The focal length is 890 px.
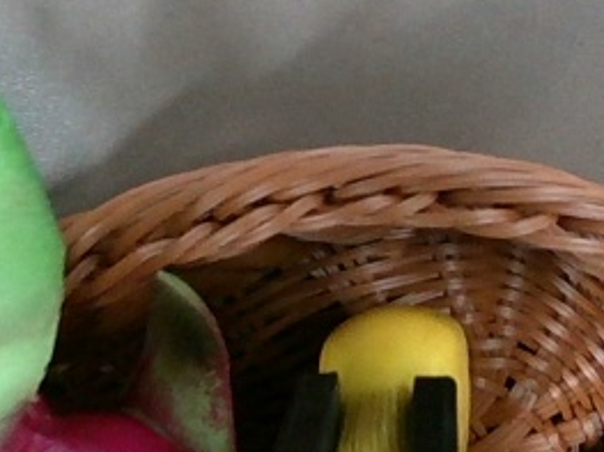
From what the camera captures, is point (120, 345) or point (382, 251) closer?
point (120, 345)

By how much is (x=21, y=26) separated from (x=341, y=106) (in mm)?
83

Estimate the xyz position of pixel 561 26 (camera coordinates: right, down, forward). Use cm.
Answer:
(6.6, -5.1, 21.7)

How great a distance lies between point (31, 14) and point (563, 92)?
138mm

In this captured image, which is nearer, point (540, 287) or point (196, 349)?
point (196, 349)

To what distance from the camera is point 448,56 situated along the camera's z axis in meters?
0.223

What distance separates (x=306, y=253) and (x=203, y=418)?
5.3cm

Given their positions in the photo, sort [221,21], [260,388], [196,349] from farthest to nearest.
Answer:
[260,388]
[221,21]
[196,349]

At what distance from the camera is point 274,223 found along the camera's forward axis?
17.4 cm

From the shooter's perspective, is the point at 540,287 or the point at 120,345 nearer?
the point at 120,345

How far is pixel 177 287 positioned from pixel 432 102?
86mm

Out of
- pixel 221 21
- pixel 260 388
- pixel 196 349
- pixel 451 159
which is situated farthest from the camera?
pixel 260 388

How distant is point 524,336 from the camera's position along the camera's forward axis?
23.3 centimetres

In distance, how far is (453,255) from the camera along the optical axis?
23.1 centimetres

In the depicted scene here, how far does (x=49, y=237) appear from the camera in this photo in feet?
0.445

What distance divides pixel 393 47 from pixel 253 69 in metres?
0.037

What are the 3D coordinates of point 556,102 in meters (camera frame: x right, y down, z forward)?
(0.066, -0.032, 0.224)

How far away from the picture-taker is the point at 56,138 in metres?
0.243

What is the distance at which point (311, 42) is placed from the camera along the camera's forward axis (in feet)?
0.740

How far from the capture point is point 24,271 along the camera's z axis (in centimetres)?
13.7

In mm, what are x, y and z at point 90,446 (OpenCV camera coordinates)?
(-40, 42, 186)

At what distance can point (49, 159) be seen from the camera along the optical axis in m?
0.245

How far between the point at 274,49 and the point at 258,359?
0.081 m
